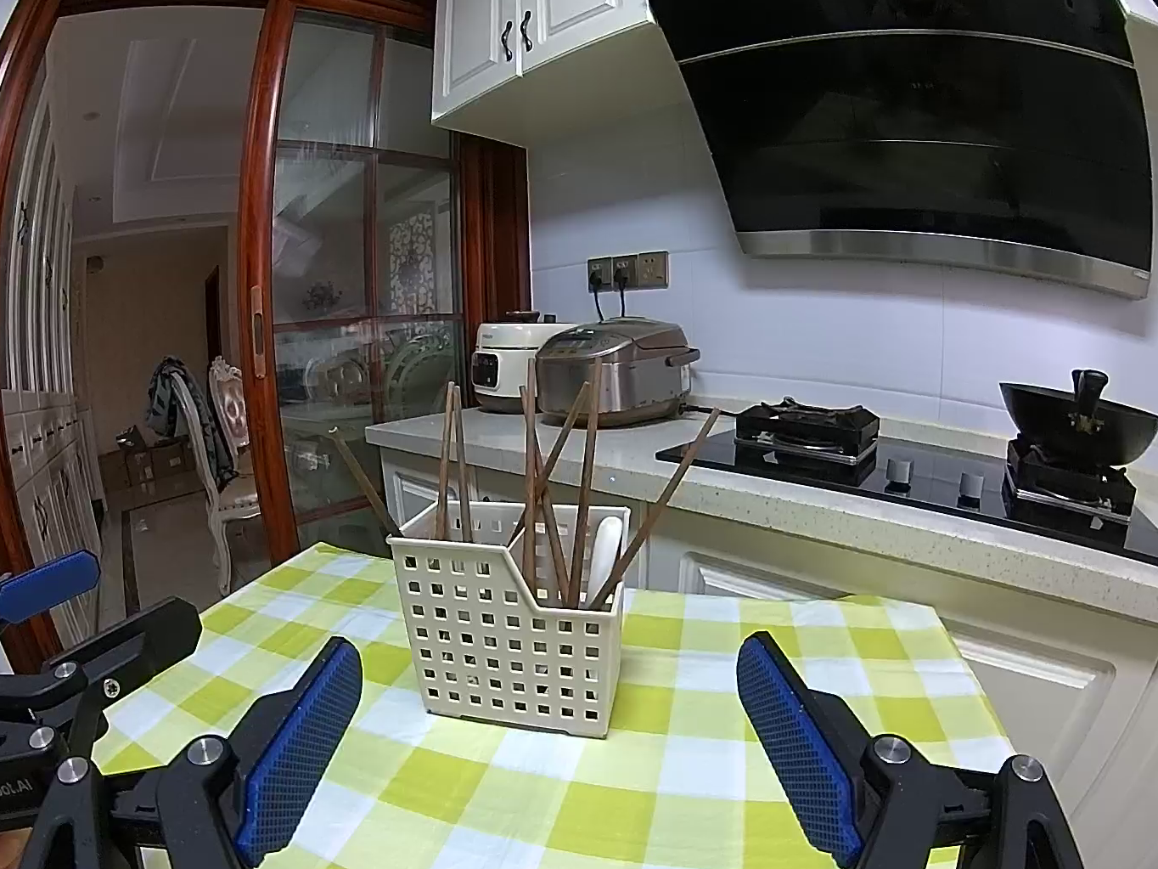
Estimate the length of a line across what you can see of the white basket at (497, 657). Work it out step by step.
Real size ≈ 16.3 cm
Edge pixels: (486, 719), (519, 504)
Apparent size = √((519 - 486)² + (719 - 504)²) = 218 px
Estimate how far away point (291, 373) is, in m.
1.194
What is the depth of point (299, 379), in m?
1.215
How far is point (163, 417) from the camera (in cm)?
185.2
